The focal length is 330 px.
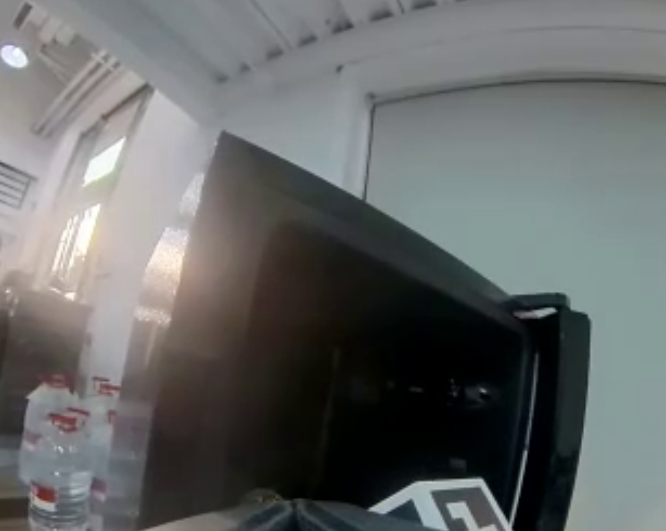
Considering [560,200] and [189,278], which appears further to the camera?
[560,200]

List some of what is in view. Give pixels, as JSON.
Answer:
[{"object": "fridge", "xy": [337, 378]}]

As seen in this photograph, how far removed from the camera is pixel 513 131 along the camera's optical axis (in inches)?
67.28

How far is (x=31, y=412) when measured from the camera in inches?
40.41

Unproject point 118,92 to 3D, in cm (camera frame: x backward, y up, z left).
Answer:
(-461.4, 302.5, 334.2)

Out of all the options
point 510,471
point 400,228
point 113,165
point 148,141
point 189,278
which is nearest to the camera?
point 189,278

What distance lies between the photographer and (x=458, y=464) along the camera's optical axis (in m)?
0.330

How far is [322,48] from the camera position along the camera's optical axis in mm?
2124

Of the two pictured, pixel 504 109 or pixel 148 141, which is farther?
pixel 148 141

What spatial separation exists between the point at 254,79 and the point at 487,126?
1.608m

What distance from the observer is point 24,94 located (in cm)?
422.2

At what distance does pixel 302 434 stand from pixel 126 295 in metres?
2.336

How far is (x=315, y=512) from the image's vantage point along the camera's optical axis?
0.083 meters

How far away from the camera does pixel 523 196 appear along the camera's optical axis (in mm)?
1549

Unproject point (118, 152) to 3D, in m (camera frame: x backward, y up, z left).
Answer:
(-3.972, 1.678, 2.841)

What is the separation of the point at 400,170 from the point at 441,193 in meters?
0.291

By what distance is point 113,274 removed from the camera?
2.431 m

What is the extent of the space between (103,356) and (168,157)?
5.820ft
